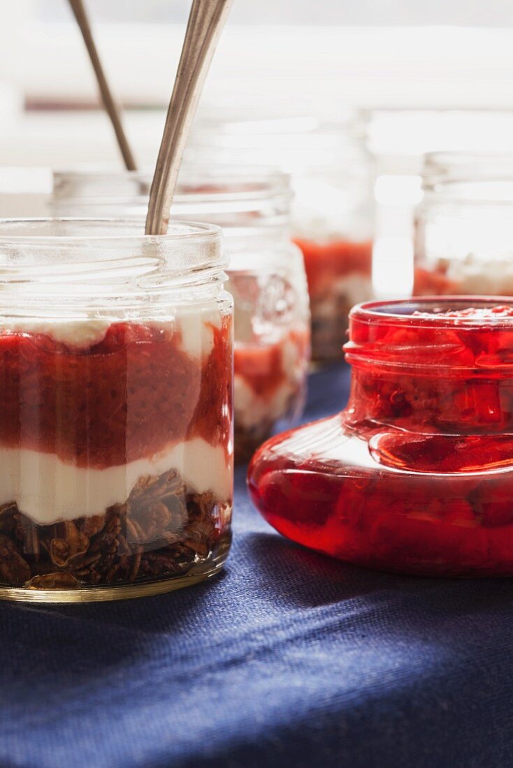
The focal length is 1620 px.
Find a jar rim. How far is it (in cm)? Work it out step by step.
Position in the image: (186, 184)
Edge pixels: (55, 184), (288, 184)
Apparent span = 288 − 55 = 233 px
Physical span ≈ 7.6 cm
Distance = focal length × physical span / apparent span = 1620 × 7.6 / 233 = 52.8 cm
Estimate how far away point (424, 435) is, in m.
0.416
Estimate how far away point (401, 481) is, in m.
0.406
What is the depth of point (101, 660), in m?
0.372
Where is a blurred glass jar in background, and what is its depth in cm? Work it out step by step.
Position in the image: (248, 279)
Edge pixels: (145, 174), (304, 401)
Apparent span = √((304 − 145)² + (401 − 174)²) = 277 px
Physical span ≈ 8.9 cm
Distance = focal length × physical span / apparent span = 1620 × 8.9 / 277 = 52.1 cm
